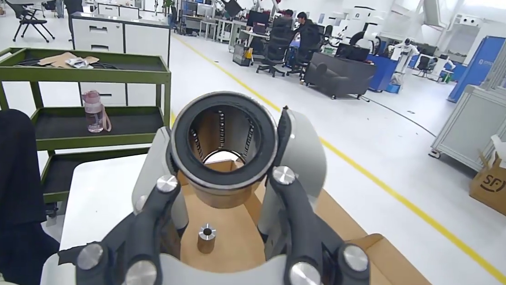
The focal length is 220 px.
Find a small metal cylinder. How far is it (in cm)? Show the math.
Position in the image: (206, 236)
Endpoints: (204, 253), (208, 223)
Apparent span = sqrt((208 - 204)^2 + (253 - 223)^2) = 30 px
True span ≈ 6.3 cm
Distance from the camera = focal length * true span / apparent span = 220 * 6.3 / 30 = 46.2 cm
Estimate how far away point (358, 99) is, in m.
3.61
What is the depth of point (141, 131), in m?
1.17
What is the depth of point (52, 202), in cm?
106.0
